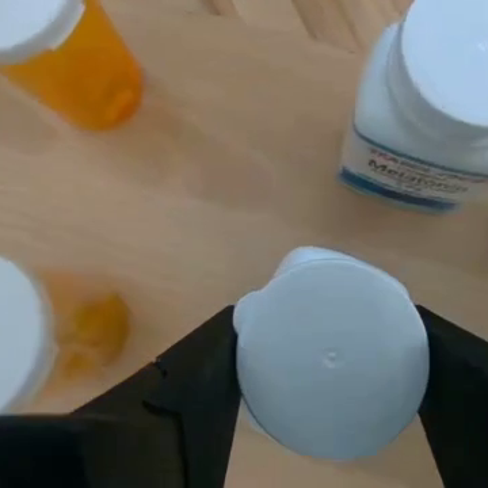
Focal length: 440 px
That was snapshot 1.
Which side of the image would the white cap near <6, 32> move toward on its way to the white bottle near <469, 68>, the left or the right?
Right.
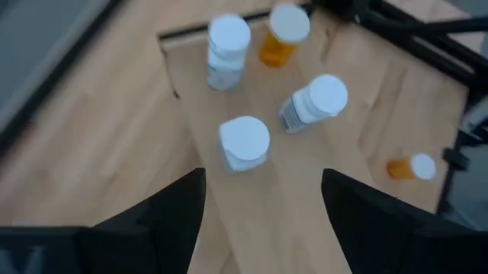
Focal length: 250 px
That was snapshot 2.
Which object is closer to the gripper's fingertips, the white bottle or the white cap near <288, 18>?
The white bottle.
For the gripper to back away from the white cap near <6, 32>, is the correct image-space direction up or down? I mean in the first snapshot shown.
Down.
